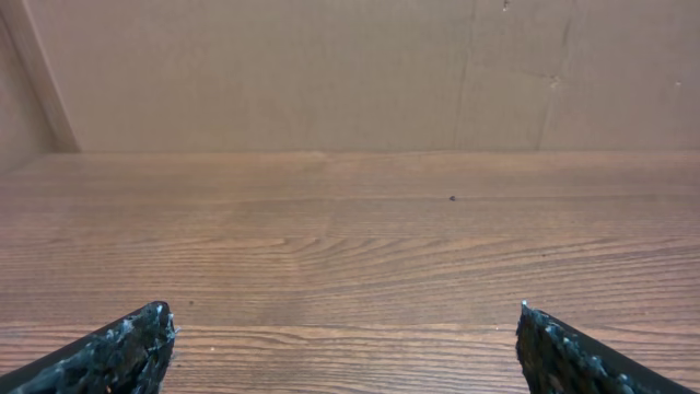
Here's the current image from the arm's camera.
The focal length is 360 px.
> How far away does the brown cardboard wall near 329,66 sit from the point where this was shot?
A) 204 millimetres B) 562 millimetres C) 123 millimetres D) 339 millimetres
B)
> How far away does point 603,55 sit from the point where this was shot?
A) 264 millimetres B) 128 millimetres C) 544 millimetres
C)
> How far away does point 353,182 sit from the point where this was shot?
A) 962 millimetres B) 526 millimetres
B)
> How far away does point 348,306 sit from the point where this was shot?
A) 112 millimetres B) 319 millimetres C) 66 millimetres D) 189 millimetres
B)
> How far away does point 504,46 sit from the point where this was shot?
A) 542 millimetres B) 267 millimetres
A)
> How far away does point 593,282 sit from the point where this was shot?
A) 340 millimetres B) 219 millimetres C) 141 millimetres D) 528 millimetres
A)
